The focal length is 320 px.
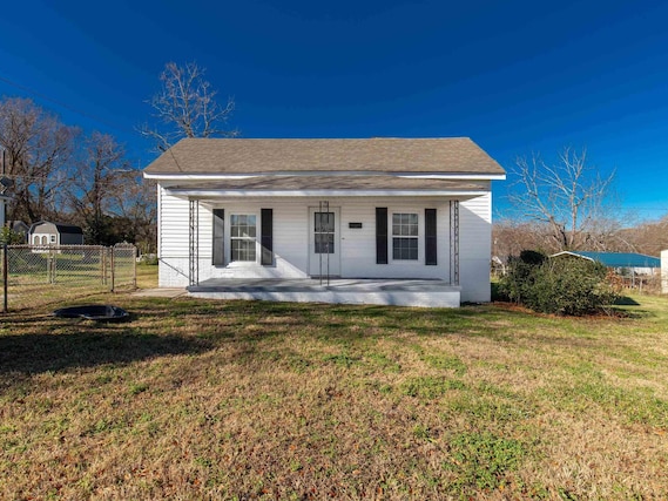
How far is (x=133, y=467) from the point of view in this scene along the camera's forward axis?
7.14 ft

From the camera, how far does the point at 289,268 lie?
32.7 ft

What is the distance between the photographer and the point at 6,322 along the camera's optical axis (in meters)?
5.34

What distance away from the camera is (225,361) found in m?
4.09

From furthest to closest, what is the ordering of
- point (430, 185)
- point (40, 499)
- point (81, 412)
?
point (430, 185) > point (81, 412) > point (40, 499)

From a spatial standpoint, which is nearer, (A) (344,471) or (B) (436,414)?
(A) (344,471)

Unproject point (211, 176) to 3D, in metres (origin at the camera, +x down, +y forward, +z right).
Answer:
(-2.36, 10.17, -3.90)

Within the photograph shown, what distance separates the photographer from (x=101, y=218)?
1273 inches

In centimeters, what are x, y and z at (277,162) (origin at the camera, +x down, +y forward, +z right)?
(-297, 1078, -191)

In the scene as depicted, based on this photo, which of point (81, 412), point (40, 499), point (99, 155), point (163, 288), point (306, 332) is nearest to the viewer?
point (40, 499)

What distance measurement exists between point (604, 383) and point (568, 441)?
1.68 metres

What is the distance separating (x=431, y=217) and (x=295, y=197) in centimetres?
416

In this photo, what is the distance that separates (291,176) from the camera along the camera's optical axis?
10.0m

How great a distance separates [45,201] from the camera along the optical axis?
33.1 m

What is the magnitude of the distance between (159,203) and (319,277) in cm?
558

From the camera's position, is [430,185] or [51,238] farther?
[51,238]

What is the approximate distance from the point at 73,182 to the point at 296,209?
3538 centimetres

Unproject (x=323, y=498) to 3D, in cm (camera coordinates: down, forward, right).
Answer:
(152, 198, -7)

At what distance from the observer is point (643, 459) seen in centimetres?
241

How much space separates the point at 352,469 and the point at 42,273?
602 inches

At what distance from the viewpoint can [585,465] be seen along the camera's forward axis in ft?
7.66

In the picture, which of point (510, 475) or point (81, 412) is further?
point (81, 412)

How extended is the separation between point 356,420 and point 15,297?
29.5 feet
